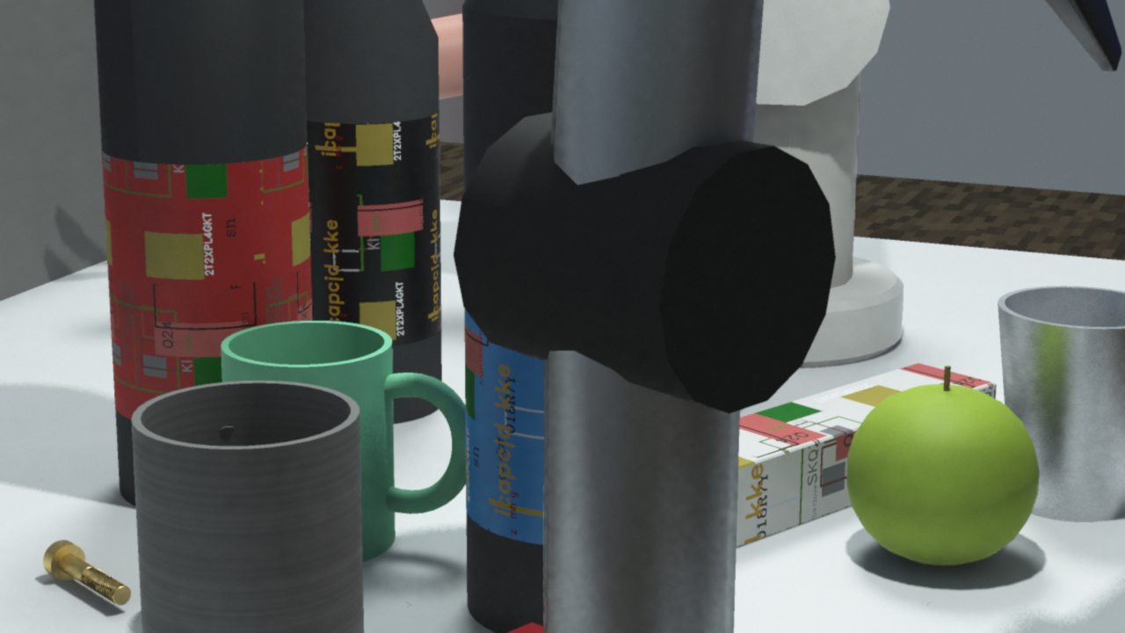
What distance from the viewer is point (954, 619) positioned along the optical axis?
2.677 ft

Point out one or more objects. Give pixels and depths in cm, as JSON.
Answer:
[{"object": "cup", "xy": [1069, 394], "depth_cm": 89.8}]

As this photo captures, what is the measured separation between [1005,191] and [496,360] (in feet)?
15.258

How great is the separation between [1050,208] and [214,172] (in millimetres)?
4399

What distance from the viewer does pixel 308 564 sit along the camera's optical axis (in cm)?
71.0

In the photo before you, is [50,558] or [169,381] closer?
[50,558]

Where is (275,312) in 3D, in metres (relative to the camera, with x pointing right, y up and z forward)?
(-0.123, 0.002, 0.910)

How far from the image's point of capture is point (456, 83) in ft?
4.001

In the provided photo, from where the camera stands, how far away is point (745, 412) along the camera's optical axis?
1067 mm

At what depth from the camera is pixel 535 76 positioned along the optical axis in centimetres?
73.6

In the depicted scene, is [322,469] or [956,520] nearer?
[322,469]

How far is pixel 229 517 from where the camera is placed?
69.7 centimetres

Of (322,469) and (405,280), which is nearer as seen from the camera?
(322,469)

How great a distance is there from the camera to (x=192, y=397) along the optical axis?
0.754 meters

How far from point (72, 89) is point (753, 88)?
812mm

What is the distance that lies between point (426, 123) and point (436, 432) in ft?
0.491

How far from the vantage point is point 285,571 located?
0.705 metres

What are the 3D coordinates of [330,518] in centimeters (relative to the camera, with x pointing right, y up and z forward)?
(-7.8, -6.8, 71.3)
